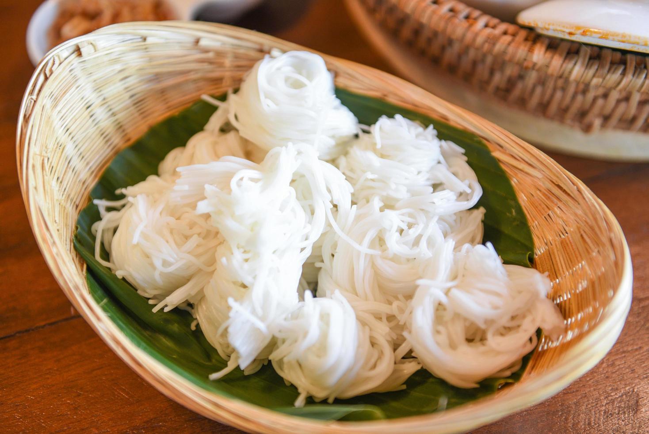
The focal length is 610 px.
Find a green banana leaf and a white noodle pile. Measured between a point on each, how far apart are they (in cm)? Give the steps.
Green banana leaf: pixel (265, 381), depth ≈ 23.6 cm
White noodle pile: pixel (326, 240), depth ≈ 25.4 cm
Difference across the image ≈ 5.9 cm
Depth difference = 25.4 - 23.6 = 1.8 cm
Total distance = √(difference across the image² + depth difference²) = √(5.9² + 1.8²) = 6.2 cm
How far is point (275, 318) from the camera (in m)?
0.23
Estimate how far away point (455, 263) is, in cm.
24.1
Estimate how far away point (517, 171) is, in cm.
26.2
